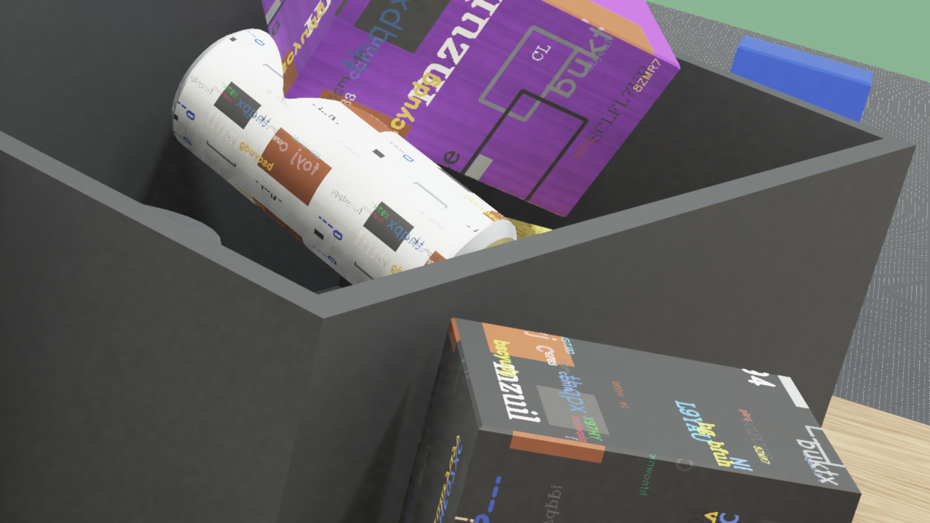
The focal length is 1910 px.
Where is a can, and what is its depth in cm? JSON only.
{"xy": [325, 167], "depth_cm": 67.8}
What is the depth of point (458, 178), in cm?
88.2
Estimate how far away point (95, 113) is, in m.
0.742
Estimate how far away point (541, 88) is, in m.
0.711
